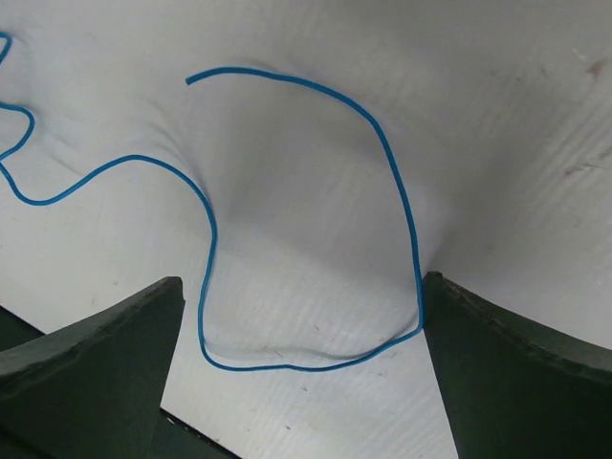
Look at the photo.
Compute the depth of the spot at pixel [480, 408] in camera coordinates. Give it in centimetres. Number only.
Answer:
10
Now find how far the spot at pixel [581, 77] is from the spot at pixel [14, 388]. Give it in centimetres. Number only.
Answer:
15
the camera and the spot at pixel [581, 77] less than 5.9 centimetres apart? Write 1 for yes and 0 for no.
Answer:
0
